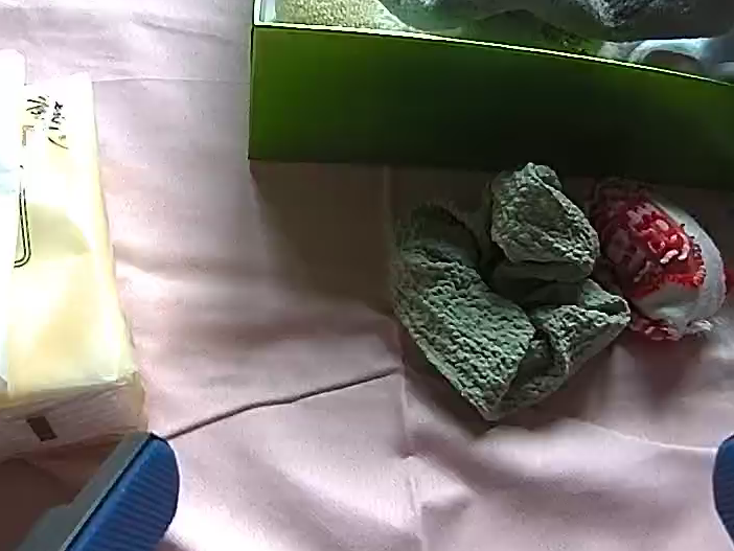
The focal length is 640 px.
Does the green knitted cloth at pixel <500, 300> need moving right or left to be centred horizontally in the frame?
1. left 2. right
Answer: 1.
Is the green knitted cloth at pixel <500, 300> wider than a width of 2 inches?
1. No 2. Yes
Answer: 2.
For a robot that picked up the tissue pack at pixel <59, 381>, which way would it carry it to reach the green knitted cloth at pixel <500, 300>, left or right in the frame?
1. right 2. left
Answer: 1.
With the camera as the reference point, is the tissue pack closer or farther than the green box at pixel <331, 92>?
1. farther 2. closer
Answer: 2.
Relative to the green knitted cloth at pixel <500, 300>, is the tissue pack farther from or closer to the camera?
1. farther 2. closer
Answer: 2.
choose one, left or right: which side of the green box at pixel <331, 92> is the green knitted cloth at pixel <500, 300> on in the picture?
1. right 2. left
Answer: 1.
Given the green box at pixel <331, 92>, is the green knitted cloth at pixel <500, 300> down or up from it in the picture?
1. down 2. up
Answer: 1.
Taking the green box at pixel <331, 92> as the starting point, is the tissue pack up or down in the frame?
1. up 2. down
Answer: 2.
